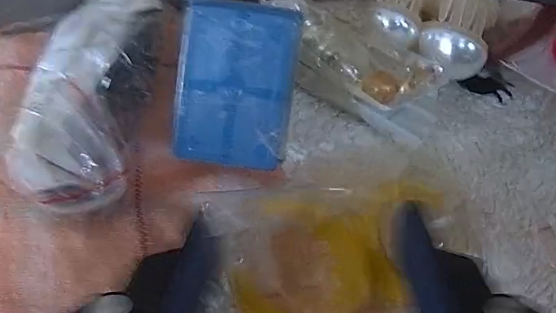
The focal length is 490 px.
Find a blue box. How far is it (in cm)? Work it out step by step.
Location: (237, 55)
Endpoints: (225, 165), (245, 3)
Apparent size = √((245 − 225)² + (165 − 3)²) = 163 px
Actual size ≈ 4.3 cm
Distance = focal length × actual size ÷ apparent size = 490 × 4.3 ÷ 163 = 12.9 cm
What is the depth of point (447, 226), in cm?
13.9
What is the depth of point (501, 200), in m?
0.147
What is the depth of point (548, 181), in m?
0.153
